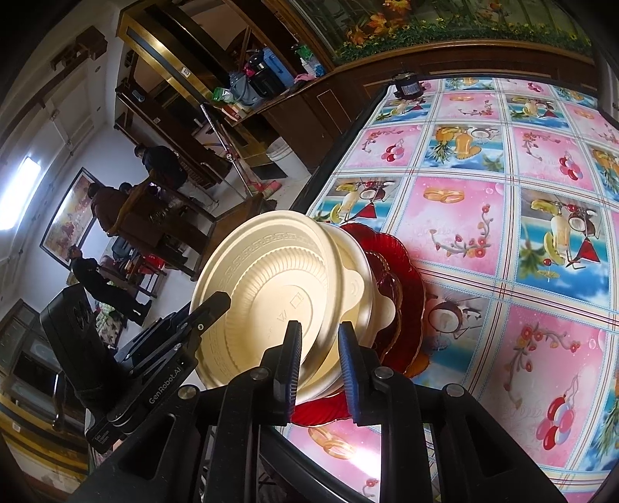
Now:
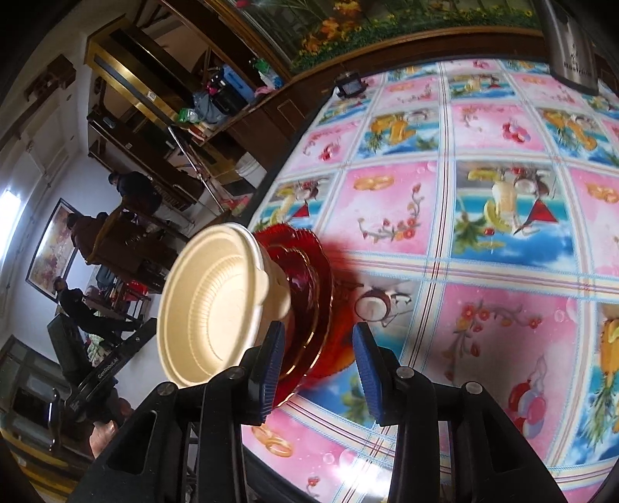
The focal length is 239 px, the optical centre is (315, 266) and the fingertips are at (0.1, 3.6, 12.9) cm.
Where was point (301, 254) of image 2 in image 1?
[378, 258]
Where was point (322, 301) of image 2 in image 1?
[404, 309]
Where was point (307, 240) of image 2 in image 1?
[388, 245]
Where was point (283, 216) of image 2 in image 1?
[346, 212]
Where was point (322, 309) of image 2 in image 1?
[403, 316]
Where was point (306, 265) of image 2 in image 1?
[385, 270]
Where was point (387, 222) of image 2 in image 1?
[459, 238]
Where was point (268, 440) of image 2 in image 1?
[326, 443]
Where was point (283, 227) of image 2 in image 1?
[363, 227]
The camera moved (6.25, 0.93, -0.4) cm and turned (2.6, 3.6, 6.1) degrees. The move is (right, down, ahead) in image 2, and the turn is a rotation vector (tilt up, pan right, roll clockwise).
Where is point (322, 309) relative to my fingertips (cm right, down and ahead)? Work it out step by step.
In image 1: (403, 316)
Lens distortion: too large to triangulate
Depth by eye ≈ 18.7 cm
Right of the camera = (x - centre x) * depth / focal length = (322 - 315) * 18.7 / 239 = 0.5 cm
Down from the camera = (y - centre y) * depth / focal length = (309 - 266) * 18.7 / 239 = 3.4 cm
From the fingertips = (right, down, depth) - fingertips = (0.5, 3.4, 18.7) - (0.1, 3.6, 12.9) = (0.4, -0.2, 5.8) cm
Would closing now pinch that exact spot? no
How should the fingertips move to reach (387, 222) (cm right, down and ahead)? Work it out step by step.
In image 1: (459, 238)
Lens distortion: too large to triangulate
Depth by eye ≈ 23.6 cm
Right of the camera ≈ 7.4 cm
Down from the camera ≈ -4.5 cm
From the fingertips = (right, down, depth) - fingertips = (7.4, -4.5, 23.6) - (0.1, 3.6, 12.9) = (7.3, -8.1, 10.7) cm
Would closing now pinch that exact spot? no
